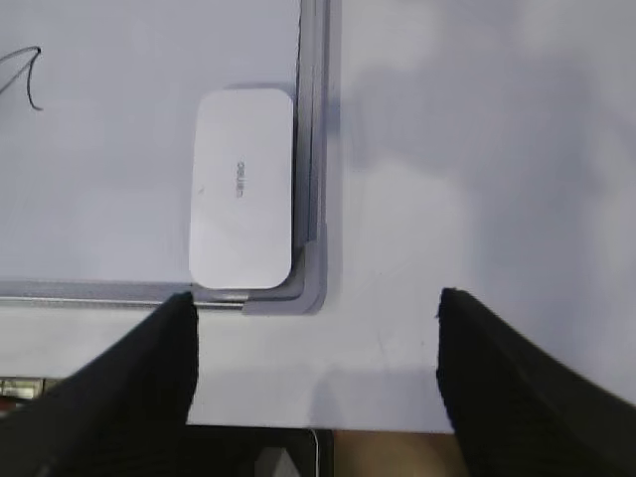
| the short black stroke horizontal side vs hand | left |
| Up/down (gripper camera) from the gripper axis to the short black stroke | up |
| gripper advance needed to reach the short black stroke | 29.1 cm |
